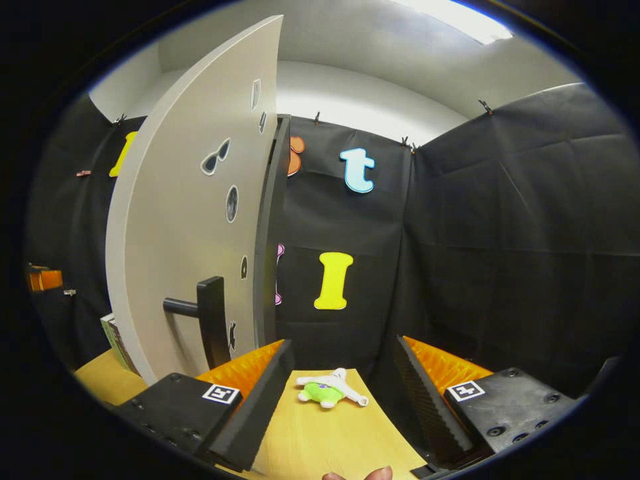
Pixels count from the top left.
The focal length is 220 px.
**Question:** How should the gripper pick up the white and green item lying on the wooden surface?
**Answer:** Close the jaws gently around its middle so it isn't squashed, then lift it slowly.

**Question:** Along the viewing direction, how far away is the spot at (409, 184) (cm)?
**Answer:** Roughly 50.5 centimeters

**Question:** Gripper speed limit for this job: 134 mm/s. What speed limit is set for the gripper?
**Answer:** 134 mm/s

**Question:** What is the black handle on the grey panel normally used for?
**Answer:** Pulling or opening the door

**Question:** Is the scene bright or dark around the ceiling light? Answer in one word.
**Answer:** Bright

